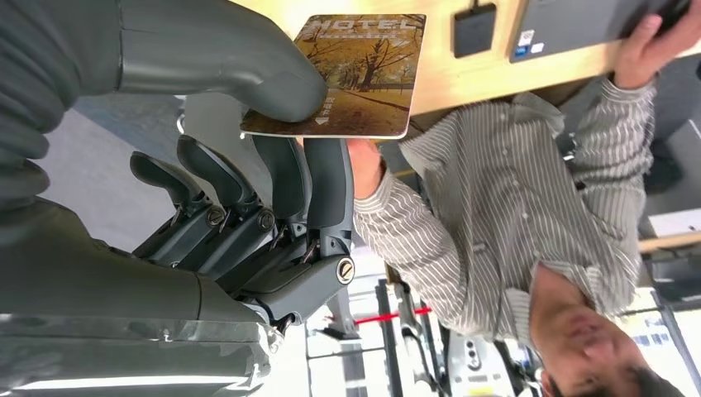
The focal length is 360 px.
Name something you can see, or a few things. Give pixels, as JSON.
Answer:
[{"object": "card", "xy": [346, 74]}]

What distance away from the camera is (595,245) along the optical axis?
0.565 metres

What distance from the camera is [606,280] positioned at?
1.809 ft

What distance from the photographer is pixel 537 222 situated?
0.587 meters
